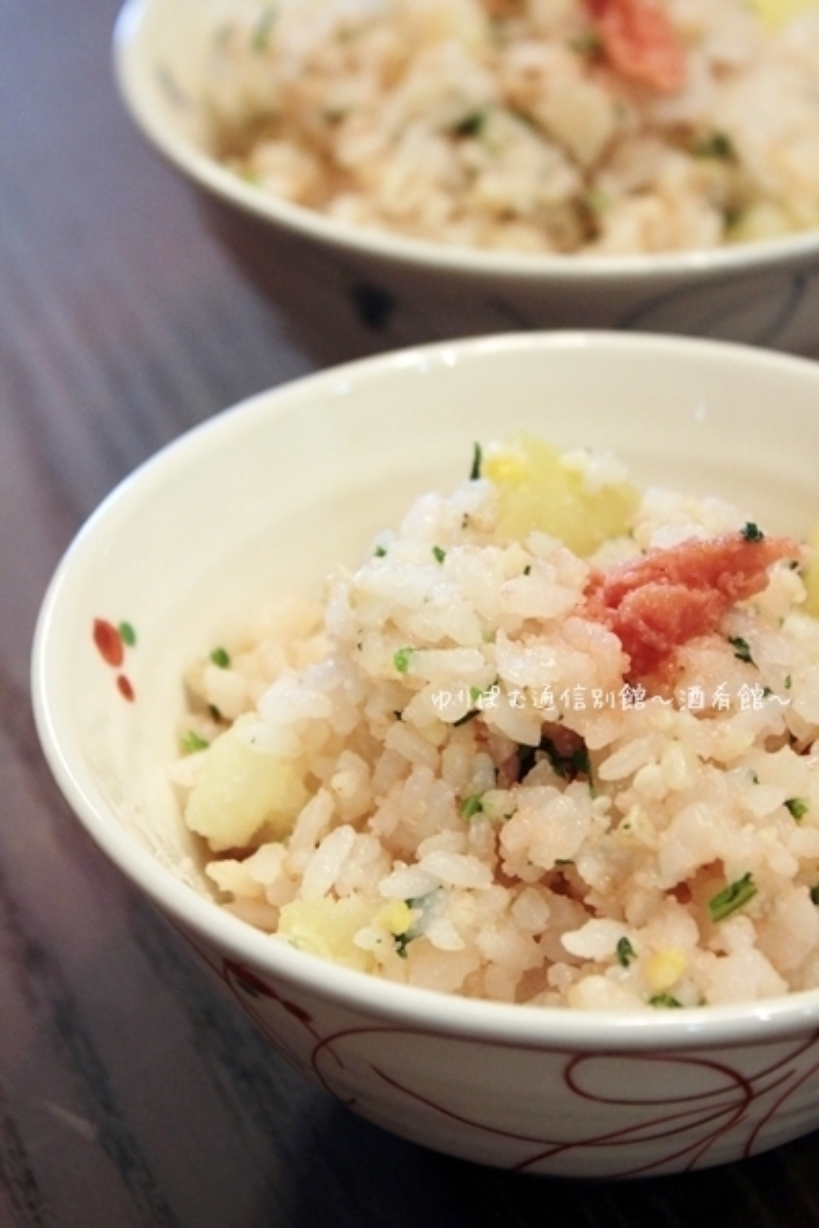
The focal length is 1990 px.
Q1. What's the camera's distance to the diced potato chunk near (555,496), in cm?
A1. About 22.6 cm from the camera.

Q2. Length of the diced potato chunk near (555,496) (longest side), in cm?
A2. Roughly 1.8 cm.

